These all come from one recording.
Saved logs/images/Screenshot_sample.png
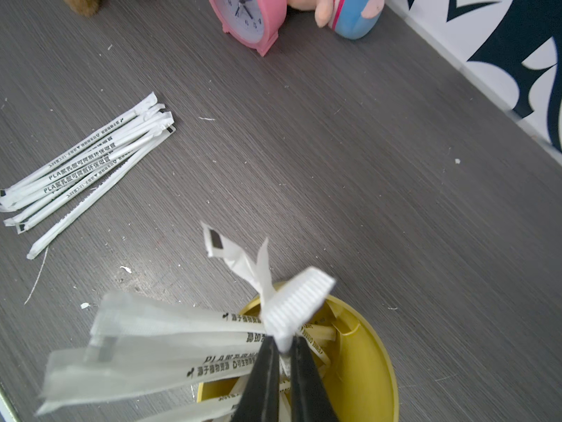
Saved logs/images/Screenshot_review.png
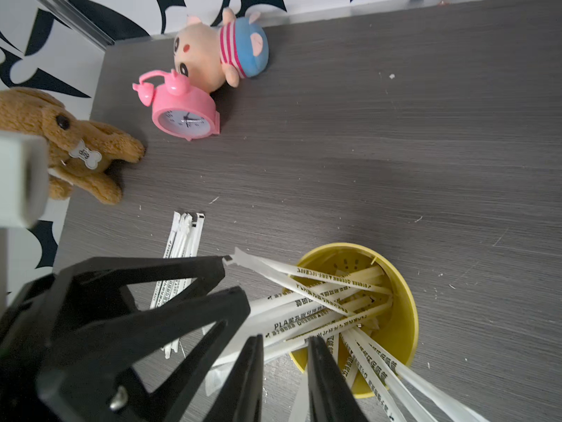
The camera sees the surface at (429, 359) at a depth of 11.5 inches.
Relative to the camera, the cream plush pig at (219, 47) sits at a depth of 15.6 inches.
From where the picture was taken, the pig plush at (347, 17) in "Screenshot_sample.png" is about 12.0 inches away.
